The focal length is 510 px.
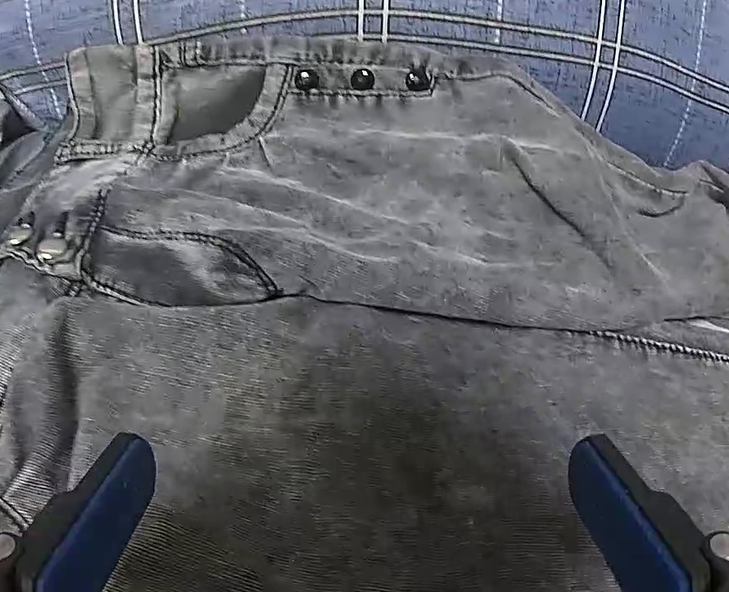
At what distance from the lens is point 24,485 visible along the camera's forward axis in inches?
4.96

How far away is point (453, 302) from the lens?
8.18 inches

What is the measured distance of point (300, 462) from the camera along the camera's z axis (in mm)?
152

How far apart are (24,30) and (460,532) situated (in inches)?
15.22

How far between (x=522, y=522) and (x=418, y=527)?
37 mm

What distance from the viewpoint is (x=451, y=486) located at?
15.9 cm

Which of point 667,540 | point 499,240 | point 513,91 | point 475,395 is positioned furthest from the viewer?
point 513,91

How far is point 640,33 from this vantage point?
0.27 metres

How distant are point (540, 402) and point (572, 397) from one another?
0.02 meters

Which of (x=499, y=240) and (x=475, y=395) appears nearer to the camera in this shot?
(x=475, y=395)

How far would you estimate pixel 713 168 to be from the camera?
324 millimetres

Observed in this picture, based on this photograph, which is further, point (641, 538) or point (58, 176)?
point (58, 176)

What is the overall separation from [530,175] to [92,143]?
262 mm

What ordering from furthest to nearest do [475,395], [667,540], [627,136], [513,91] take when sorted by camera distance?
[627,136] → [513,91] → [475,395] → [667,540]

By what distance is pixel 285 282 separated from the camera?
193mm

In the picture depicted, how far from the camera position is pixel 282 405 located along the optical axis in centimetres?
16.0

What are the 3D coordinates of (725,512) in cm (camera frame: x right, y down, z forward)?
(15.0, 9.0, 15.5)

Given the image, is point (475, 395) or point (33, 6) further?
point (33, 6)

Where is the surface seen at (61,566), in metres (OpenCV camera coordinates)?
(-0.050, 0.045, 0.063)

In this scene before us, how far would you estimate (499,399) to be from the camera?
18.5cm

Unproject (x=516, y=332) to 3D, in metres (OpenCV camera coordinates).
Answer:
(0.065, 0.016, 0.208)

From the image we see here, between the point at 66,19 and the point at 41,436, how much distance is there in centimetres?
27.2

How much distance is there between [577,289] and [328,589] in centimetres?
16.7
